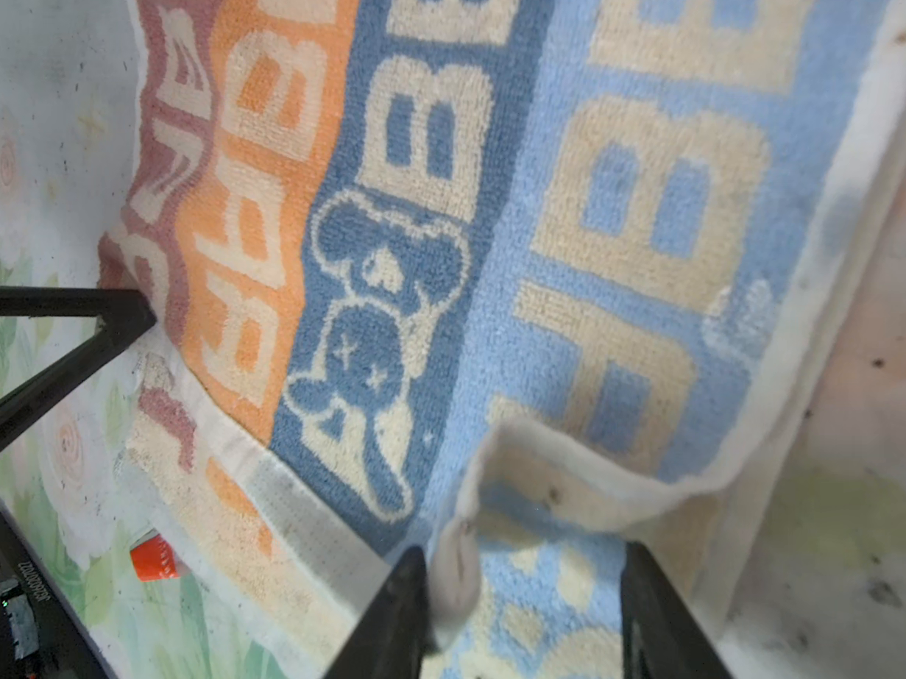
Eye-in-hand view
Only counting the approach direction, the small orange tag located at (151,560) is forward of the fingertip plane by 10cm.
The remaining forward travel before the fingers are even with the towel located at (519,167) is 5cm.
To grasp the small orange tag located at (151,560), the jaws have to slide left.
For pointing at the towel located at (519,167), the required shift in the wrist image is up.
